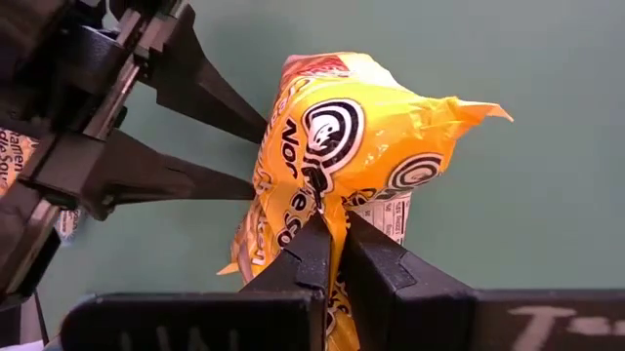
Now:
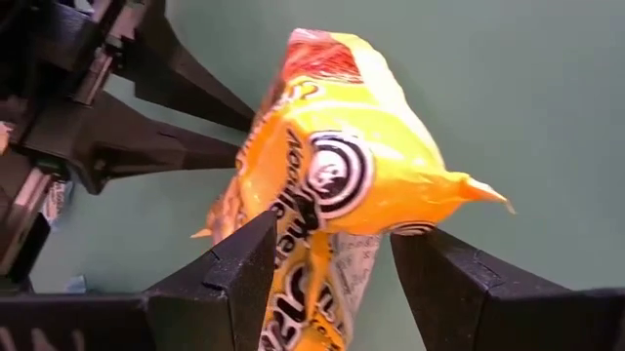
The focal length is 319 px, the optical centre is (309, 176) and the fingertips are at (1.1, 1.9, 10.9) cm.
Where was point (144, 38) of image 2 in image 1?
[171, 50]
